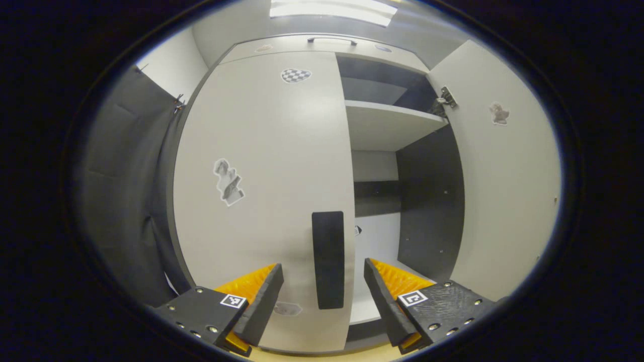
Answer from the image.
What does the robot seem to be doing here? Opening or closing a cabinet door
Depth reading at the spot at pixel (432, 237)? I'd say 323 millimetres.
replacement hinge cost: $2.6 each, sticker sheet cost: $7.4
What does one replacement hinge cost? $2.6
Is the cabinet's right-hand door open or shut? The right-hand door is wide open.
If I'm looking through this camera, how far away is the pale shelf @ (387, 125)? Estimated at 321 millimetres.
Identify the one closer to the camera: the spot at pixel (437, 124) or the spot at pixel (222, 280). I'd say the spot at pixel (222, 280).
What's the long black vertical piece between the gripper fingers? A door handle
